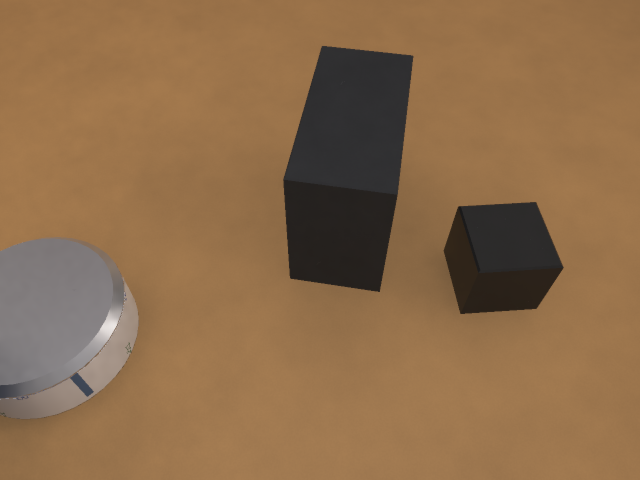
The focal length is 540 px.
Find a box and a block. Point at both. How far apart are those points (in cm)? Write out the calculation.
Box: at (347, 168), depth ≈ 23.9 cm
Block: at (500, 257), depth ≈ 26.0 cm
Offset across the image ≈ 8.5 cm
Depth offset = 26.0 - 23.9 = 2.1 cm
Straight-line distance = √(offset across the image² + depth offset²) = √(8.5² + 2.1²) = 8.8 cm
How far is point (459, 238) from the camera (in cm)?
28.1
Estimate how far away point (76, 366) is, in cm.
23.5
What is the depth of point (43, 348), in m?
0.237
